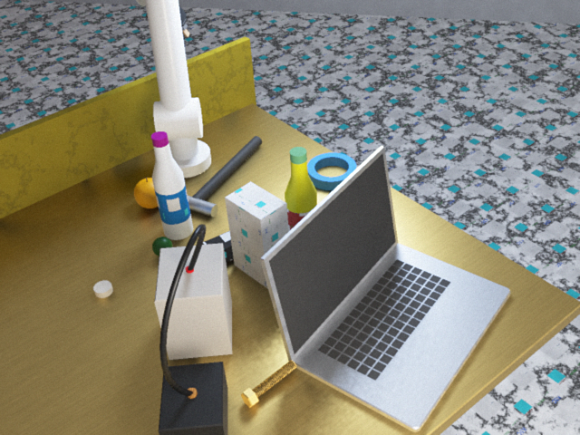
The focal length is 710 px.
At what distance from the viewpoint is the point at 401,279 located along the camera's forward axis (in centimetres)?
129.6

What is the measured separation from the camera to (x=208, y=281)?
1.133m

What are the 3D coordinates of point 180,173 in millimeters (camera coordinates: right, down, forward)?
(-210, -84, 1365)

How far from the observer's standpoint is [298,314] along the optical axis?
1152 millimetres

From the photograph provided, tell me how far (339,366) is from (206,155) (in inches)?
25.60

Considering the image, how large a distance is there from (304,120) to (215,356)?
209.9 cm

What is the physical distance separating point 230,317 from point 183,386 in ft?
0.636

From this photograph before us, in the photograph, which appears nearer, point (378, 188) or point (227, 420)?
point (227, 420)

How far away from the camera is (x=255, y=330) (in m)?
1.239

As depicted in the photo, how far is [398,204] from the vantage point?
1485 millimetres

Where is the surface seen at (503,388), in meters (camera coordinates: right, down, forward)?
(0.605, 0.485, 2.015)

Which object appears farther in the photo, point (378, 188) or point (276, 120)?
point (276, 120)

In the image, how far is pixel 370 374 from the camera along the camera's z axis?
1.136 metres

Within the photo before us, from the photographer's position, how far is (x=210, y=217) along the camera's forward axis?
4.882 feet

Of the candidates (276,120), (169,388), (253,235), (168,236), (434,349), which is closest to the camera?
(169,388)

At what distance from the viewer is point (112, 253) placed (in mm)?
1417

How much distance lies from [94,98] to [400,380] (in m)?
0.899

